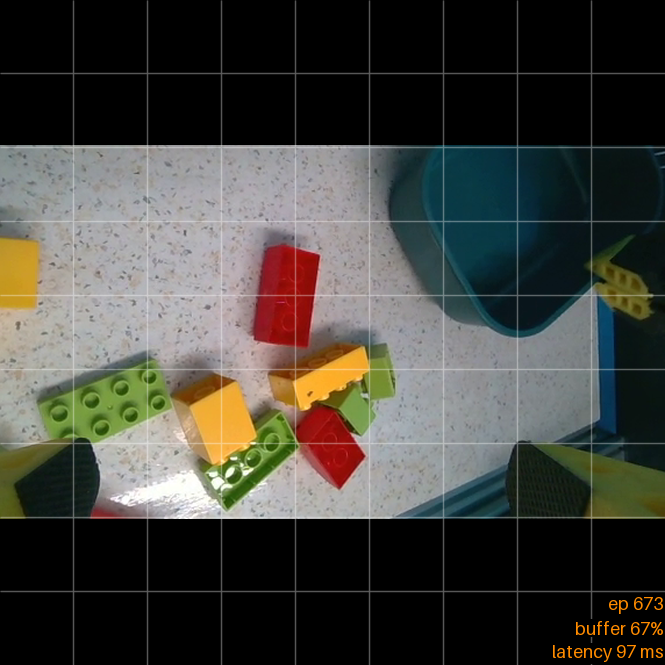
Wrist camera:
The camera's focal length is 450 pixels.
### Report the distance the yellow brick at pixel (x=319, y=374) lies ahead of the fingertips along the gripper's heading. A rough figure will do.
174 mm

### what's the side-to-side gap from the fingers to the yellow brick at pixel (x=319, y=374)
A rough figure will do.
11 mm to the right

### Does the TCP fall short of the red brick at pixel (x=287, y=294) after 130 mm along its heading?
yes

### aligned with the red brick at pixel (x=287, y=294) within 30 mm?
no

